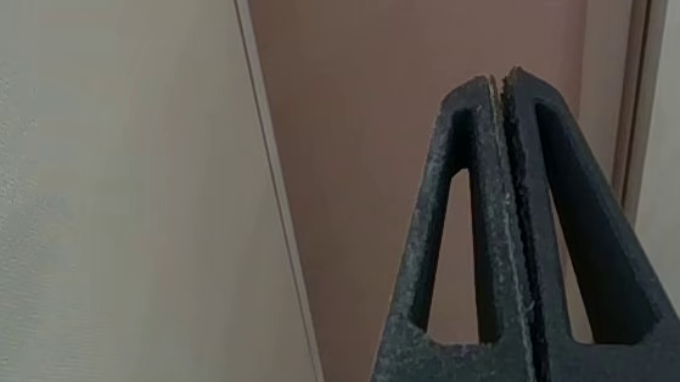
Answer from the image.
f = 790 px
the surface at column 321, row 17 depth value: 754 millimeters
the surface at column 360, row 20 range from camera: 751 millimeters
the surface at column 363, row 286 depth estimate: 905 millimeters
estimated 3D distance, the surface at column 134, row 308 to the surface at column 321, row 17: 413 millimeters
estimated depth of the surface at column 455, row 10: 735 millimeters
